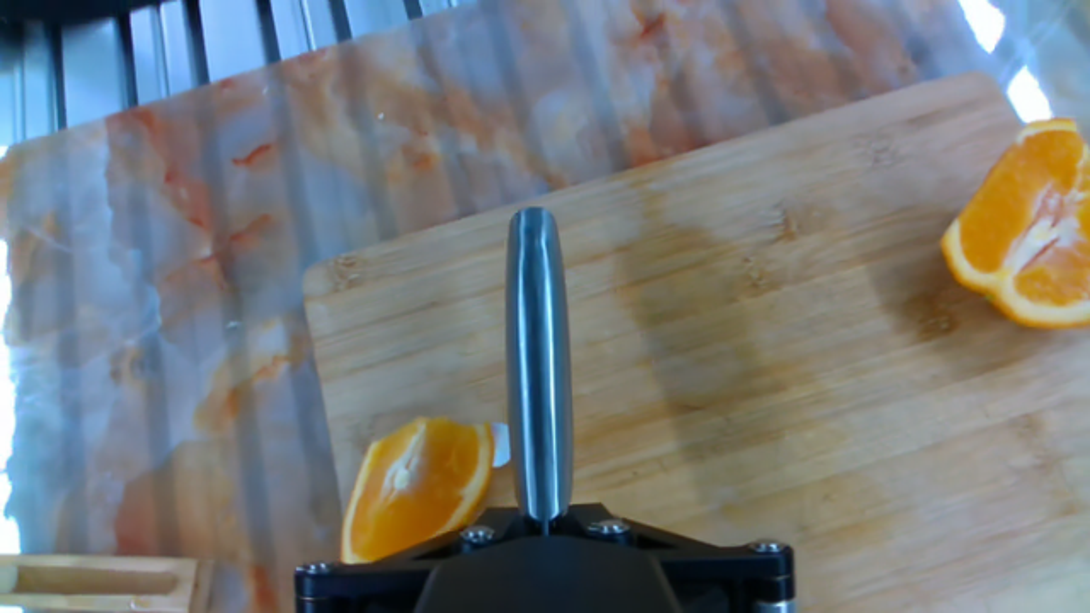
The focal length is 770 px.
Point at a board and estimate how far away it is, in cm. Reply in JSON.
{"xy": [823, 409], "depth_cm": 31.9}
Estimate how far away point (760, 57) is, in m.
0.394
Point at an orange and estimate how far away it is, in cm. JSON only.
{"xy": [1015, 246], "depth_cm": 30.1}
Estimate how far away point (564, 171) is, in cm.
38.2
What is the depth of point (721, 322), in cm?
33.4
